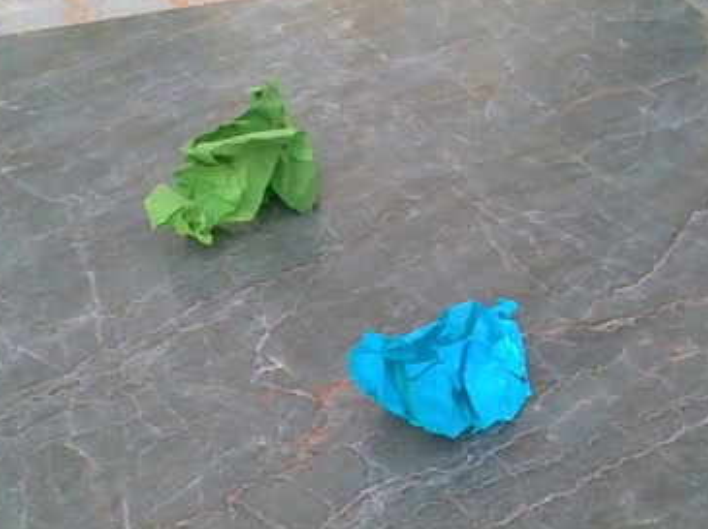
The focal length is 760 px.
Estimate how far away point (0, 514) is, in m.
0.186
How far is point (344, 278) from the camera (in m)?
0.237
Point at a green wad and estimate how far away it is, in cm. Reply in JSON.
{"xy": [235, 165], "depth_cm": 24.1}
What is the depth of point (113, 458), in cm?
19.6
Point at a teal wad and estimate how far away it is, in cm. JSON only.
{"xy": [443, 367], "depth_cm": 17.5}
